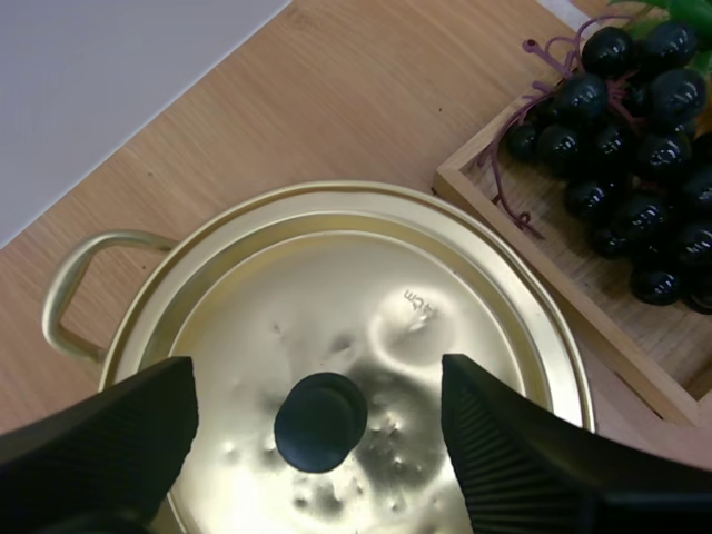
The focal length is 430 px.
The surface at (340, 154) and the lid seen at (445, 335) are 13.4 centimetres apart.
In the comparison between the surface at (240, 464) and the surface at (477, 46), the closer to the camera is the surface at (240, 464).
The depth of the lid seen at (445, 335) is 15.3 centimetres.
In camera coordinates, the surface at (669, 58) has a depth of 18.2 centimetres.
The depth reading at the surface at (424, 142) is 24.2 centimetres.
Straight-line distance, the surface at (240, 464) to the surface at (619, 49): 22.9 centimetres.
